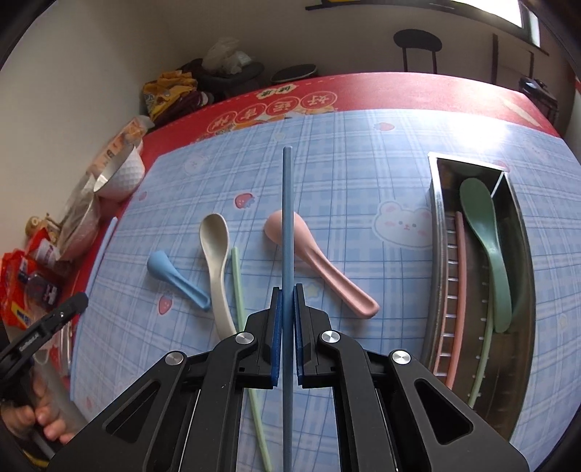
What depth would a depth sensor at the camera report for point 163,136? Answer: 21.3 in
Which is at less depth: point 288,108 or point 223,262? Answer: point 223,262
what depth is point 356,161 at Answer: 9.8 in
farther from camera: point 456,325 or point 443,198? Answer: point 443,198
